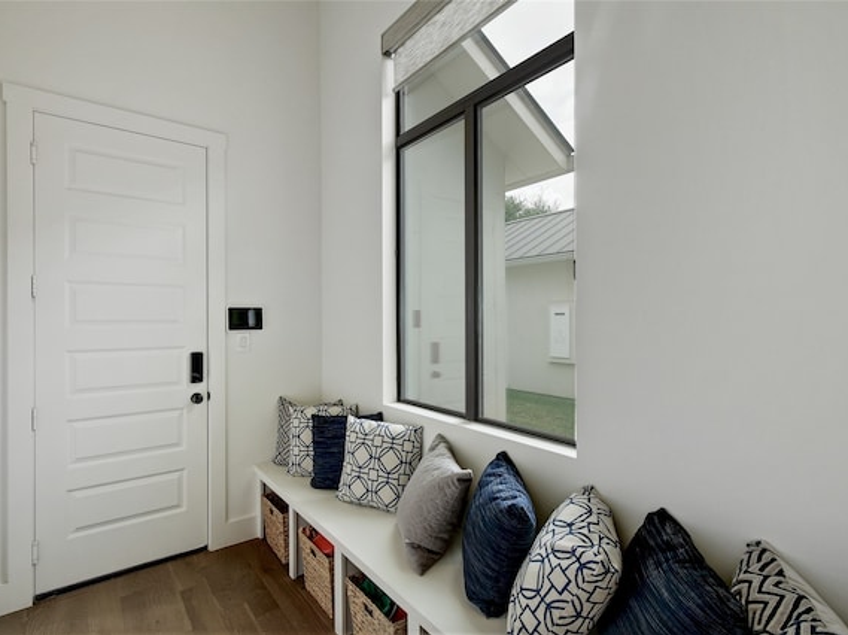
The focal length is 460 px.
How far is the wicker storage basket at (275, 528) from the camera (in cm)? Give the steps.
Edges: (276, 494), (279, 561)
Actual span ≈ 35.7 cm
Span in the image = √((279 - 276)² + (561 - 494)²) = 67 px
Distance = focal length × actual span / span in the image = 460 × 35.7 / 67 = 245.1 cm
